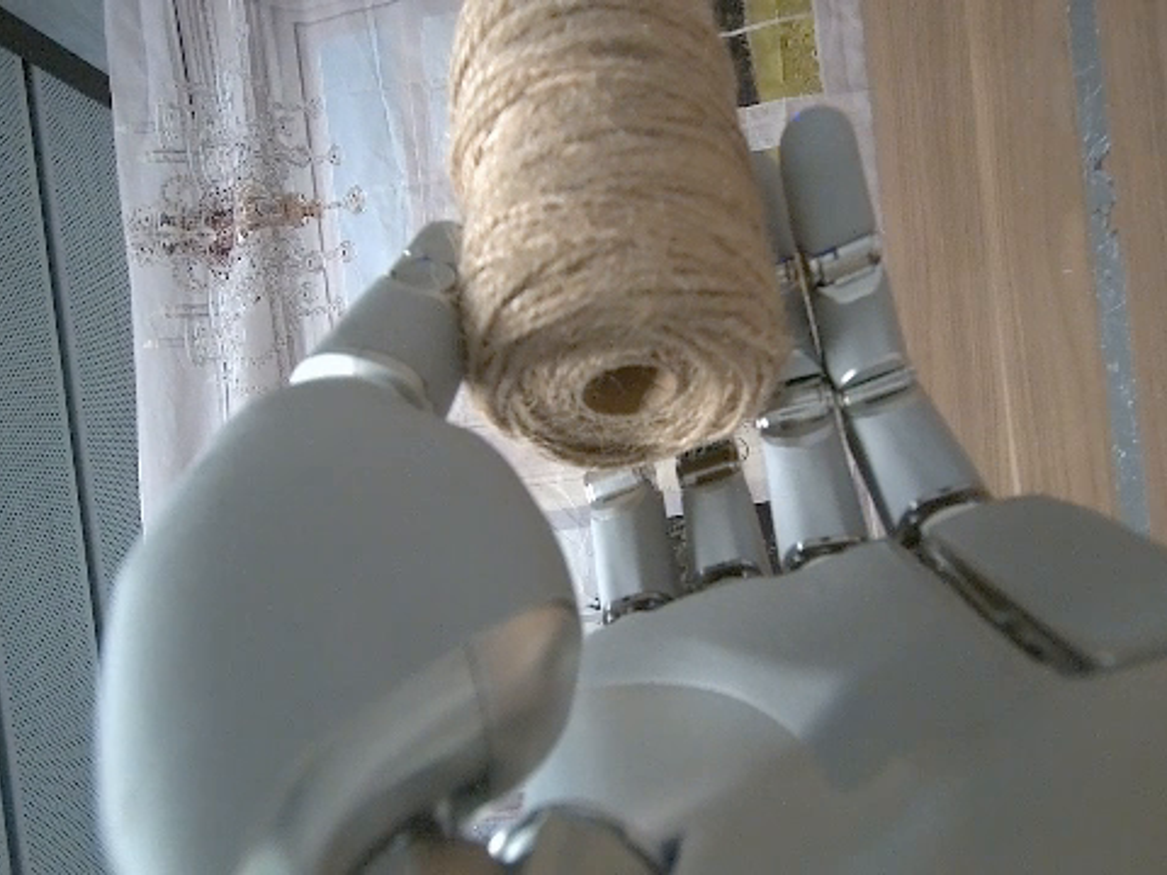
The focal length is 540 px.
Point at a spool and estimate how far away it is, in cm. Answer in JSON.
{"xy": [613, 232], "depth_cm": 8.2}
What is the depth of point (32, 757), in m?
1.01
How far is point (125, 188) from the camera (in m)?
0.60
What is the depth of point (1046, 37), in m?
0.32
